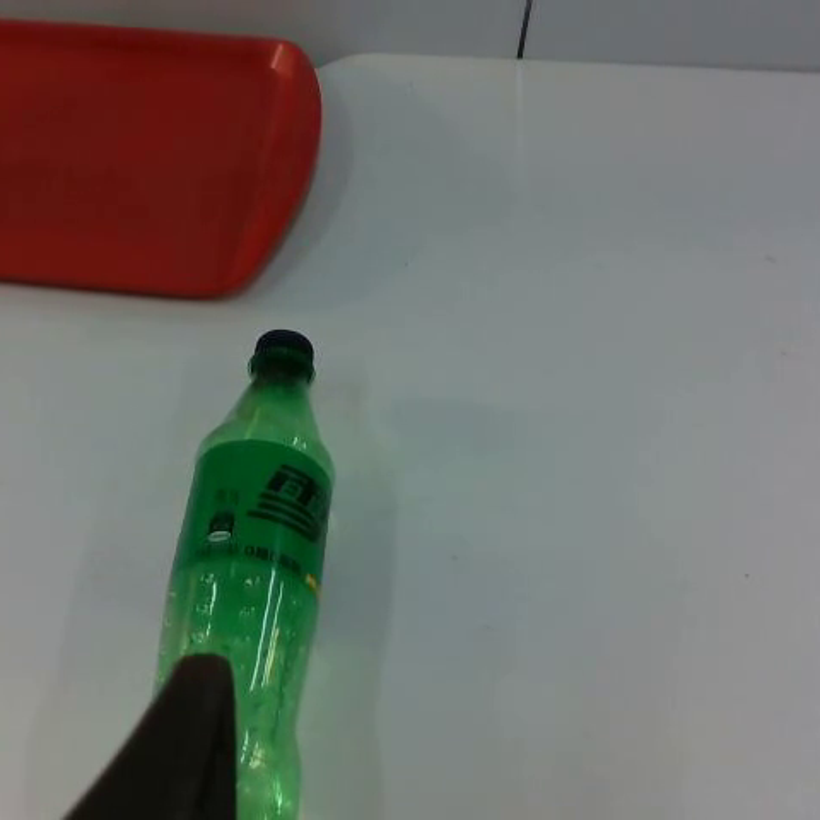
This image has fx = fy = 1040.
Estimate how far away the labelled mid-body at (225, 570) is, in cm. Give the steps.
Real span ≈ 5.9 cm
Edge pixels: (171, 565), (320, 580)
Span in pixels = sqrt((320 - 171)^2 + (580 - 565)^2) = 150 px
Distance from the camera = focal length * real span / span in pixels = 1040 * 5.9 / 150 = 40.9 cm
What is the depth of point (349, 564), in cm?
46.0
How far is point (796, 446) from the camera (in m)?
0.50
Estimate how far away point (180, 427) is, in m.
0.51
